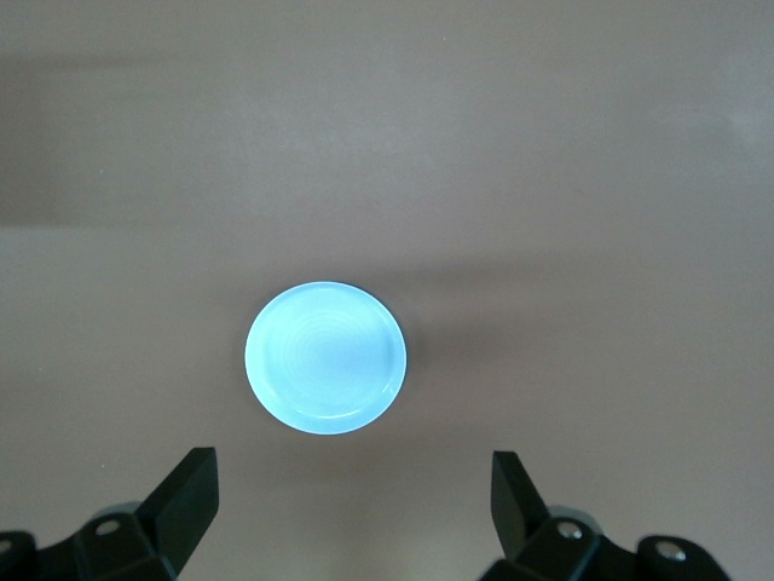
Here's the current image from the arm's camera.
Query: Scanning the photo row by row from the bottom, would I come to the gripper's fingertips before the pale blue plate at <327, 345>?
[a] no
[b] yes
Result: [b] yes
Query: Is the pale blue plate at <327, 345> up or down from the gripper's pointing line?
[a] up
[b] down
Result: [b] down
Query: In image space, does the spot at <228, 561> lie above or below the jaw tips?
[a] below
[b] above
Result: [a] below
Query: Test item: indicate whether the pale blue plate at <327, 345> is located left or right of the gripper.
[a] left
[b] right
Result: [a] left
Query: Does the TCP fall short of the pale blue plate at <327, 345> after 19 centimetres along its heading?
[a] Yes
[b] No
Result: [a] Yes
